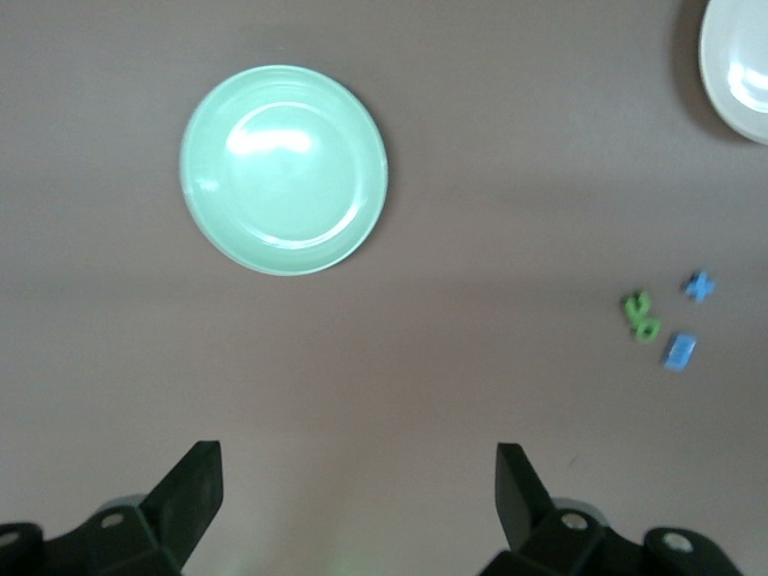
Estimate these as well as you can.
Operator: The green plate @ 283,169: how wide in m?
Robot: 0.202 metres.
Operator: From the camera, how far is the cream plate @ 743,60 in m?
Robot: 0.435 metres.
Operator: In this picture, how far from the camera is the green plate @ 283,169 in m?
Robot: 0.471 metres.
